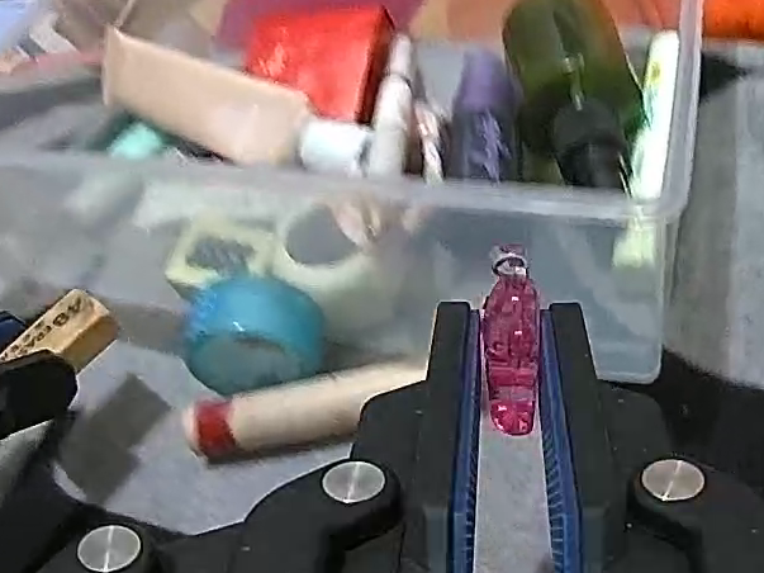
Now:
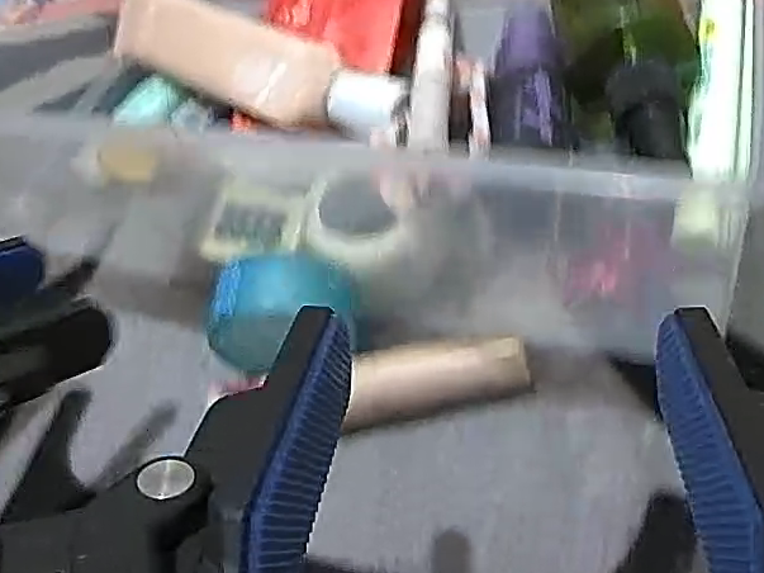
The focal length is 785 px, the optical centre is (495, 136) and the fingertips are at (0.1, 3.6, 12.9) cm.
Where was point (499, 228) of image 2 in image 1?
[454, 259]
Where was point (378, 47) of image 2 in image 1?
[345, 95]
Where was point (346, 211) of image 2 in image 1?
[309, 242]
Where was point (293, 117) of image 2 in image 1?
[265, 158]
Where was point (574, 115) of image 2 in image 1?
[522, 156]
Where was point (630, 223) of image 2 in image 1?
[571, 252]
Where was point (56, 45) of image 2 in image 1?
[49, 93]
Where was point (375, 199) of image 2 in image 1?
[336, 232]
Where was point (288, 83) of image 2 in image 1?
[261, 128]
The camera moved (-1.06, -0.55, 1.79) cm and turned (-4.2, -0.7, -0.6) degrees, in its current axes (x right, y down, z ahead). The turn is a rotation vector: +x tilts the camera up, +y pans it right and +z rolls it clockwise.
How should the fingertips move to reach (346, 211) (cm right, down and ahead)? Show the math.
Match in image 1: (309, 242)
Lens distortion: small
Corrected for the turn = (309, 242) rotated by (4.2, 0.7, 0.6) degrees = (320, 182)
Shift in y = 182 - 211 = -29 px
Pixels from centre = 182 - 136 = 46 px
Depth = (focal length * move down - pixels from centre * move ahead) / shift = (785 * (-0.55) - 46 * 1.79) / (-29) = (-431.75 - 82.34) / (-29) = -514.09 / (-29) = 17.7 cm
Right of the camera = (x - centre x) * depth / focal length = (346 - 495) * 17.7 / 785 = -3.4 cm
Down from the camera = (y - centre y) * depth / focal length = (211 - 136) * 17.7 / 785 = 1.7 cm
From the fingertips = (right, down, depth) - fingertips = (-3.4, 1.7, 17.7) - (0.1, 3.6, 12.9) = (-3.5, -1.9, 4.8) cm
Would the fingertips close on that exact spot? no
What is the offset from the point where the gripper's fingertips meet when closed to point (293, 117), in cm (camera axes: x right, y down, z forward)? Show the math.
Match in image 1: (265, 158)
Lens distortion: too large to triangulate
Depth: about 24.9 cm
Right of the camera: about -6.6 cm
Down from the camera: about -0.6 cm
From the fingertips = (right, down, depth) - fingertips = (-6.6, -0.6, 24.9) - (0.1, 3.6, 12.9) = (-6.7, -4.2, 12.0) cm
Would the fingertips close on that exact spot? no
